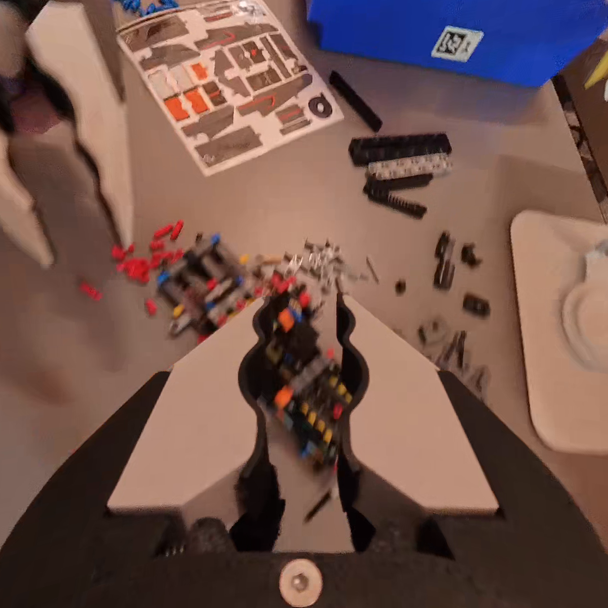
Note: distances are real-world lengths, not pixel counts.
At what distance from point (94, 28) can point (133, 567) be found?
0.710 feet

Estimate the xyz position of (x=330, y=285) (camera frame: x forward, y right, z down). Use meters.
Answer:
(0.296, 0.021, -0.013)

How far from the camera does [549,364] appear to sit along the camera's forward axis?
0.32 m

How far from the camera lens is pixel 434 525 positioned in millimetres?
59

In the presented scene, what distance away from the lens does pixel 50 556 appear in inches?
2.06

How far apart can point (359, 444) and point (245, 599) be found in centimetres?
3.5

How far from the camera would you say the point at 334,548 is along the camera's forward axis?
0.783 feet

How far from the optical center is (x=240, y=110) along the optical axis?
34.1cm

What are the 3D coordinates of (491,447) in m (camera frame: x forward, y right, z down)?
(0.072, 0.038, 0.030)

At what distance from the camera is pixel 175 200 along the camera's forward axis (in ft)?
0.99

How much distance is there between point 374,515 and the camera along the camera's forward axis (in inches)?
2.74

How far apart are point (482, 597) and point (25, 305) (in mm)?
302

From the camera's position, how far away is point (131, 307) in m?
0.27

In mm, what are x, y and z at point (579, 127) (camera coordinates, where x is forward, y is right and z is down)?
(443, 323, -204)

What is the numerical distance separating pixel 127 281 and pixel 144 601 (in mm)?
258

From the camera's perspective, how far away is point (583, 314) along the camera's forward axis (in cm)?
33.4
